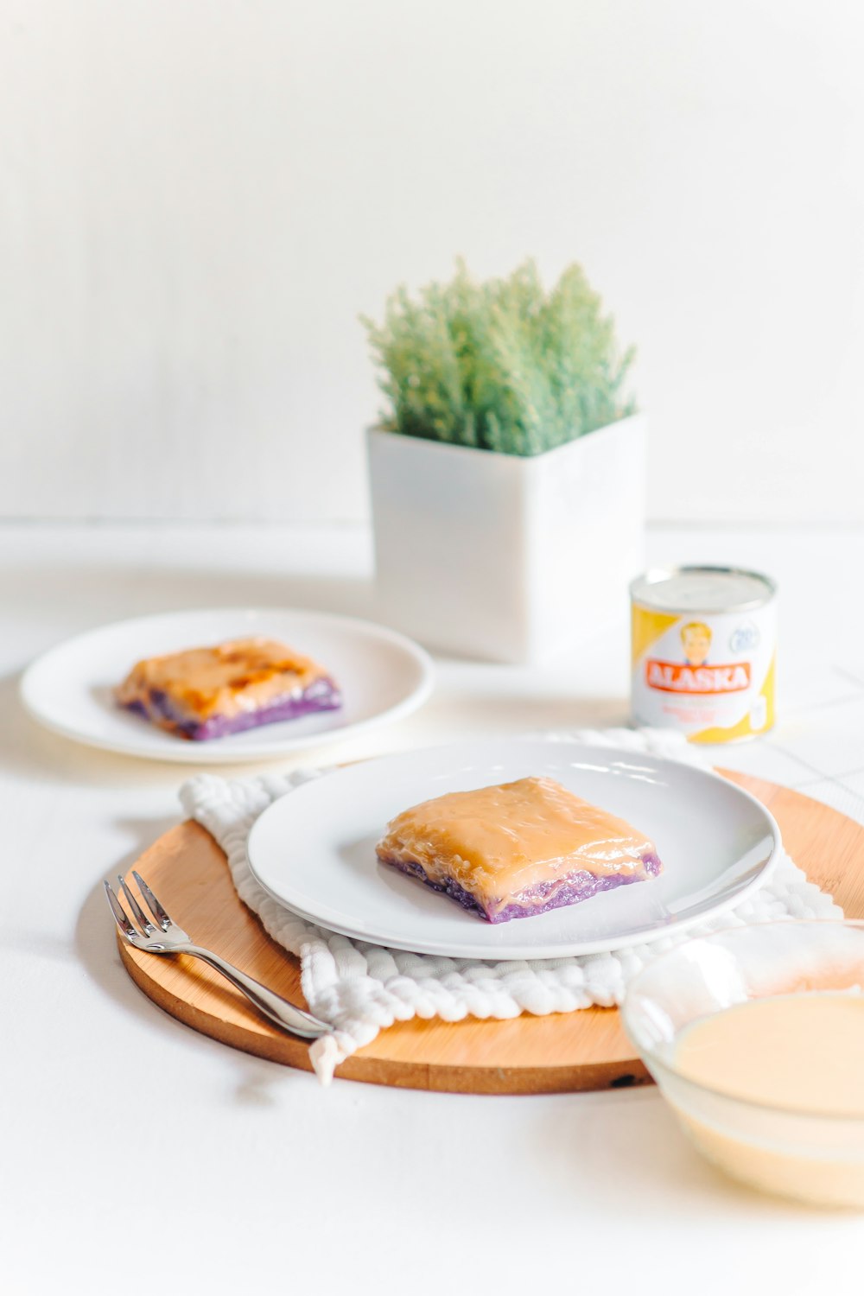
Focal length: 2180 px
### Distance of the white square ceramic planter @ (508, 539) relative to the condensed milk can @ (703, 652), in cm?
18.6

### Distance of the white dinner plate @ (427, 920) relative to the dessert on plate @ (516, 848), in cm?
4.6

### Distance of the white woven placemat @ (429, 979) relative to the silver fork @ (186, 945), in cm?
10.3

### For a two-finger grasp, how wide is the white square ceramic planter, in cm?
12.1

